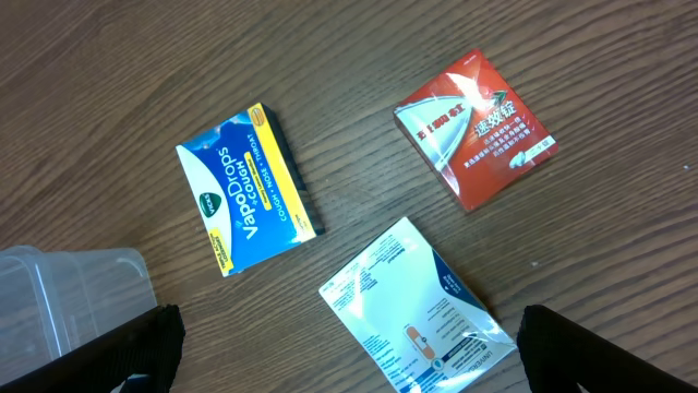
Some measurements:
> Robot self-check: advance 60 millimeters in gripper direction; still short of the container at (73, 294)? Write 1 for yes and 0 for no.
1
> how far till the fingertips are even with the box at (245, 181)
176 millimeters
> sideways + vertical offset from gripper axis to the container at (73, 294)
Left by 173 millimeters / down by 78 millimeters
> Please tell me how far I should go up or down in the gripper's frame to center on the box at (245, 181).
Down by 31 millimeters
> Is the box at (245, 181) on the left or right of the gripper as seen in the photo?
Left
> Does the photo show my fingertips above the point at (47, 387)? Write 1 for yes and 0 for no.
1
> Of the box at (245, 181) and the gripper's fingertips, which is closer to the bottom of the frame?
The gripper's fingertips
